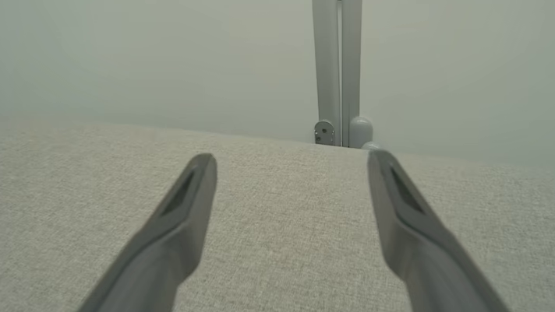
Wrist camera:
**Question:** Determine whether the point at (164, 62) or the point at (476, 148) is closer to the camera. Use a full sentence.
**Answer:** Between the point at (164, 62) and the point at (476, 148), the one closer to the camera is the point at (476, 148).

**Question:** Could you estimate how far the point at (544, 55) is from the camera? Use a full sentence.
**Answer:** The distance from the camera to the point at (544, 55) comes out to 508 mm.

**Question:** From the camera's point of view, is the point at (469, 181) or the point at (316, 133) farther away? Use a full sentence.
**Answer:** Ranking the point at (316, 133) and the point at (469, 181) by depth, the farther comes out as the point at (316, 133).

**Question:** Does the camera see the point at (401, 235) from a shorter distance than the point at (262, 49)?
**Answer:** Yes

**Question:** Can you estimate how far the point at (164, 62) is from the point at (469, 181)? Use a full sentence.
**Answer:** The 3D distance between the point at (469, 181) and the point at (164, 62) comes to 598 mm.

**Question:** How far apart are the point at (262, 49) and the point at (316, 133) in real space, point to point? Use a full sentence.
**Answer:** The segment joining the point at (262, 49) and the point at (316, 133) has a length of 176 mm.

